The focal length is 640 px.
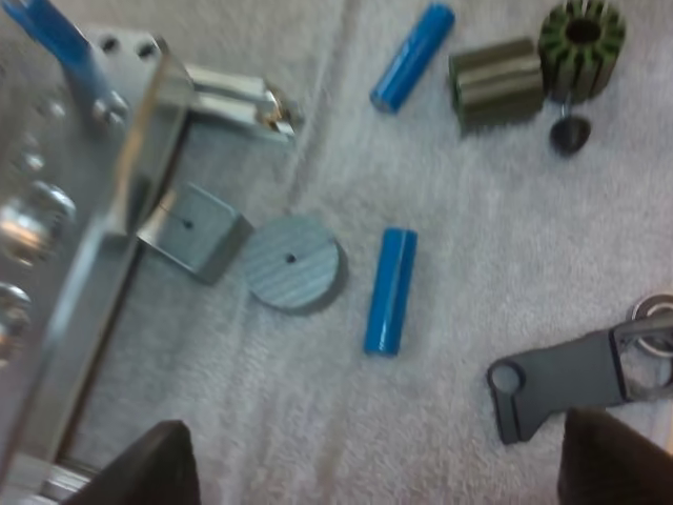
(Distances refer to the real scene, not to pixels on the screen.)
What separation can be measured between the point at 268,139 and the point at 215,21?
91 mm

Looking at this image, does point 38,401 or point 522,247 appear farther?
point 522,247

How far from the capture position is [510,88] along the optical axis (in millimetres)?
321

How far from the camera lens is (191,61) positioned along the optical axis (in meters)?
0.394

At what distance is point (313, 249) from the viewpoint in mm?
319

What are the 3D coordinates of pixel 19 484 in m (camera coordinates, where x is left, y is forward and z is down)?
(0.153, 0.299, 0.102)

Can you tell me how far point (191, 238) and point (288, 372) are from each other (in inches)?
3.38

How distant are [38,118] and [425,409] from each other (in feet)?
0.808

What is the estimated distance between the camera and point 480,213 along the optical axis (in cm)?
33.9

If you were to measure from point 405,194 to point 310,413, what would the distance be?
0.127 metres

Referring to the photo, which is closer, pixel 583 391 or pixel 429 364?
pixel 583 391

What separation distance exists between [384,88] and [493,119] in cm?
6.2

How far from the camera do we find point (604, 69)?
0.315 meters

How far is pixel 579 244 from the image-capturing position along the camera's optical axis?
32.6 cm

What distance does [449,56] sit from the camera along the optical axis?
0.337 m

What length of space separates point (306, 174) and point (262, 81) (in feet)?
0.183

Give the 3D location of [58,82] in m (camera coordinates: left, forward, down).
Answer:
(0.151, 0.335, -0.094)

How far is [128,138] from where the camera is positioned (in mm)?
320

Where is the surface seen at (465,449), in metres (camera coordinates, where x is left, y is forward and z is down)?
(-0.056, 0.310, 0.089)

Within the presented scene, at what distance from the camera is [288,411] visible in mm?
328

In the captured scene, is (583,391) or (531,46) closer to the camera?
(583,391)
